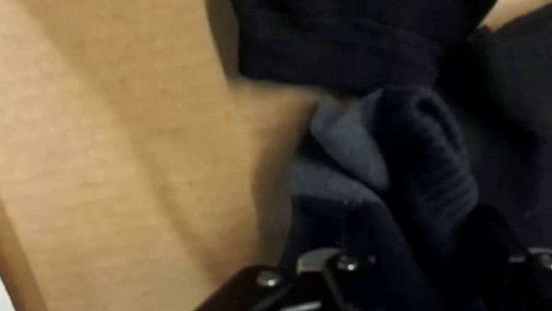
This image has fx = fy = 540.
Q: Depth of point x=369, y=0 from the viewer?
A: 16.0 centimeters
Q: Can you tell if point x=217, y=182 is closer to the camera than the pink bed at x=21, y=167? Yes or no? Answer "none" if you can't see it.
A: none
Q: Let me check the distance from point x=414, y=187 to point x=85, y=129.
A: 11.0 centimeters
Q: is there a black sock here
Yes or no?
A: yes
